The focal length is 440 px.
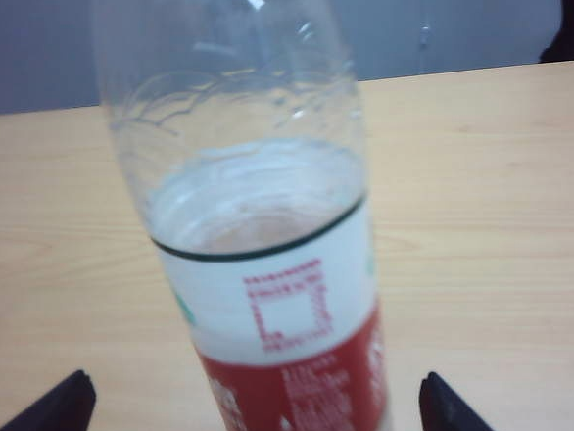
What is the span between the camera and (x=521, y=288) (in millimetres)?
248

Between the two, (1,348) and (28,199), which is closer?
(1,348)

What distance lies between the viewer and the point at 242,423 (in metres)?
0.14

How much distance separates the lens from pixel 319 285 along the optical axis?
11.5cm

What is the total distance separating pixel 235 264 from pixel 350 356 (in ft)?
0.16

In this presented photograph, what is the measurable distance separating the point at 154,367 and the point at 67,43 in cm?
195.3

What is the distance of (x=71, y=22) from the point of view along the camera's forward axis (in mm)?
1789

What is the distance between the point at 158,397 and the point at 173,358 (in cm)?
2.4

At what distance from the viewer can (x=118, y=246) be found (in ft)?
1.17

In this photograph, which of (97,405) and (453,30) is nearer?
(97,405)

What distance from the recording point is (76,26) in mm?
1794

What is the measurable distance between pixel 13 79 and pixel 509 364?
7.539 ft

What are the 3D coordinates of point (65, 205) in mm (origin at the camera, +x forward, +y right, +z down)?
(432, -210, -10)

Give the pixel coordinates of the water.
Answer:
(251, 212)

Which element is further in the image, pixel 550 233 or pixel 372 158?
pixel 372 158

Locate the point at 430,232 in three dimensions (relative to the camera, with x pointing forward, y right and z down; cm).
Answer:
(30.4, 9.9, 1.2)

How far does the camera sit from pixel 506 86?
0.51 metres

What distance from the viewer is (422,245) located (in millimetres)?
294
